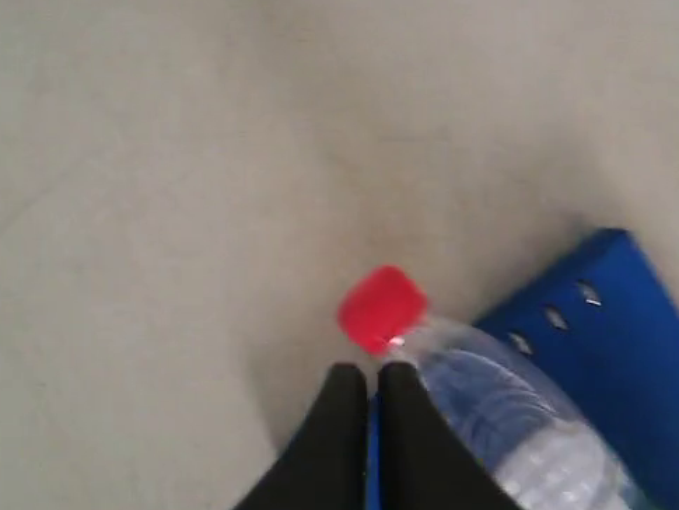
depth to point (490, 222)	0.320 m.
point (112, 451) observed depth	0.312 m.
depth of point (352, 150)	0.316 m.
